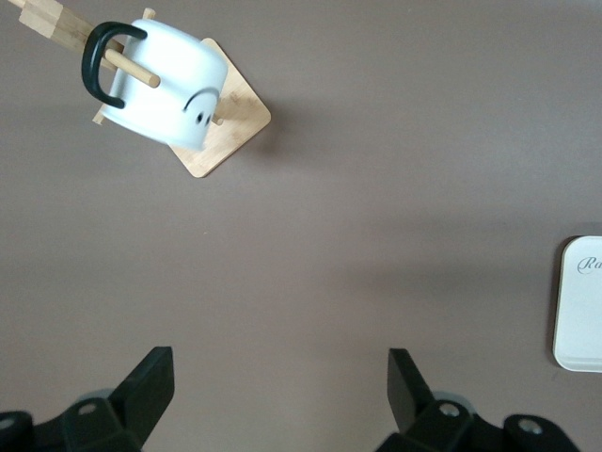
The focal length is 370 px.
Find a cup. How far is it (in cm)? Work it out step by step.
Location: (172, 113)
Endpoints: (133, 130), (168, 25)
Span in the image = sqrt((168 - 133)^2 + (130 - 25)^2) = 111 px
Actual span ≈ 8.7 cm
Depth = focal length * actual span / span in the image = 370 * 8.7 / 111 = 29.0 cm
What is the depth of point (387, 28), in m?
0.55
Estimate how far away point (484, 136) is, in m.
0.56
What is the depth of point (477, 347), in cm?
60.0
